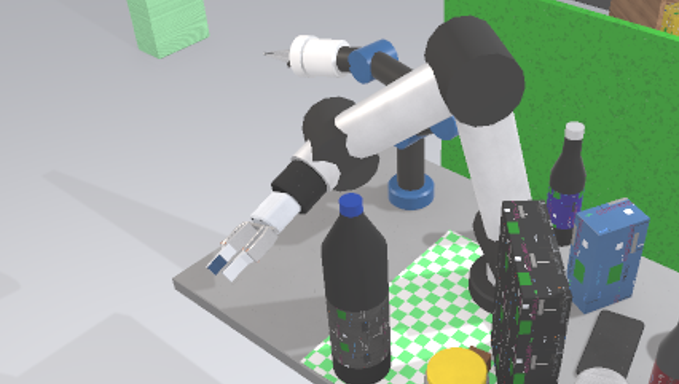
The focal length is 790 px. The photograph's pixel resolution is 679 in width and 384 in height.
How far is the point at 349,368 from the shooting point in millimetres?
1129

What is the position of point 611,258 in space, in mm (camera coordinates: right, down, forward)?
(416, 103, 1172)

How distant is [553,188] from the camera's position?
4.291 feet

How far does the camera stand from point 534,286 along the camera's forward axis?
0.901 metres

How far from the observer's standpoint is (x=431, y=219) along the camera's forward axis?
1.451 m

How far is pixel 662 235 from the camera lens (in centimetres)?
155.7

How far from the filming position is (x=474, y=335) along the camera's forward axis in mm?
1212

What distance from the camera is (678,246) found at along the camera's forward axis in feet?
5.060

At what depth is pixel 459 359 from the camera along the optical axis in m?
1.044

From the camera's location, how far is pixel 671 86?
54.77 inches
